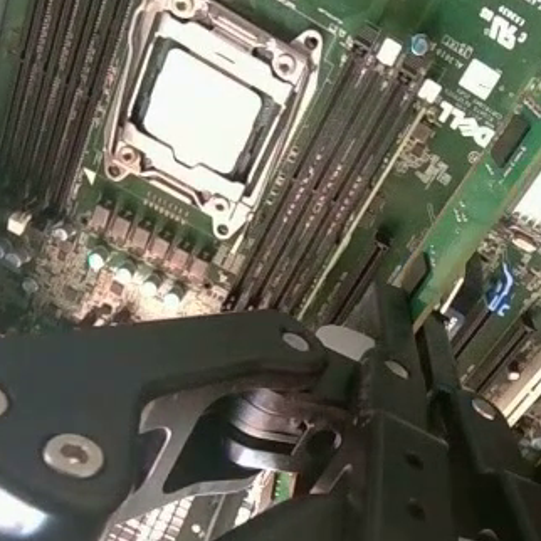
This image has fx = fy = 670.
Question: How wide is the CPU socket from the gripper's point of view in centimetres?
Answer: 7.6 centimeters

